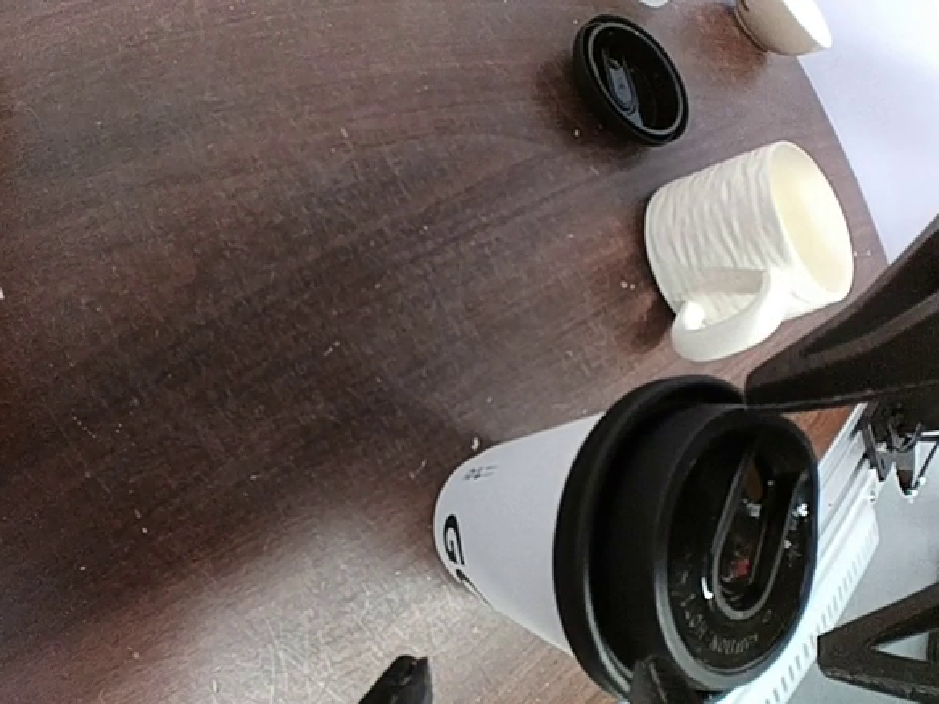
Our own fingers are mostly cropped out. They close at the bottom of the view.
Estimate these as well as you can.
Question: You're trying to reach the white ceramic mug at [746, 234]. Move left or right?
Answer: right

Question: You're trying to reach the black lid at [628, 79]. Move left or right?
Answer: right

Question: How much farther forward along the tool axis is the white ceramic mug at [746, 234] than the fingertips? (Unit: cm) Digits only.
Answer: 18.7

Question: wrist camera: gripper needs up or down to point at the black lid at [628, 79]?
Answer: up

